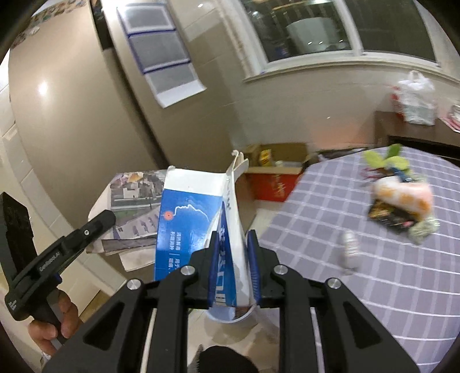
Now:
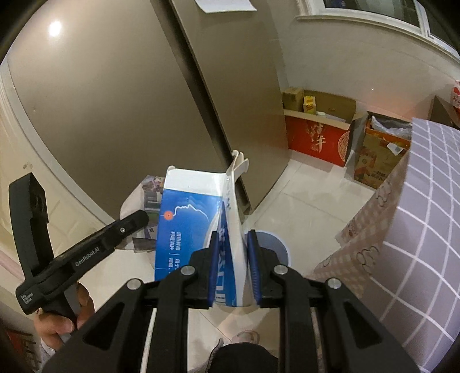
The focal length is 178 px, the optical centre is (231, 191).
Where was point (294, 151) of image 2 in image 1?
[261, 201]
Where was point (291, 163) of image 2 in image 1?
[259, 212]
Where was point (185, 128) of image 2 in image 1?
hidden
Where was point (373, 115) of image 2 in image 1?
[321, 153]
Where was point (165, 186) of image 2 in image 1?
moved
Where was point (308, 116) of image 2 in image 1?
[266, 170]
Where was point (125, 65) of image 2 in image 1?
[114, 160]
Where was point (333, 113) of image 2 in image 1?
[289, 159]
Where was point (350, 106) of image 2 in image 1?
[301, 149]
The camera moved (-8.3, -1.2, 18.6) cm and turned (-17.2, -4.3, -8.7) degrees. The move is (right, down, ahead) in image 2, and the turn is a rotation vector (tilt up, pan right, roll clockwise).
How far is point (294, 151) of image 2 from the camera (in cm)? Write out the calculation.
Match in image 1: (261, 201)
Lens distortion: too large to triangulate
Estimated depth ≈ 119.9 cm
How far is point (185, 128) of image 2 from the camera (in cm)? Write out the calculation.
Match in image 1: hidden, so can't triangulate
Estimated depth ≈ 47.8 cm
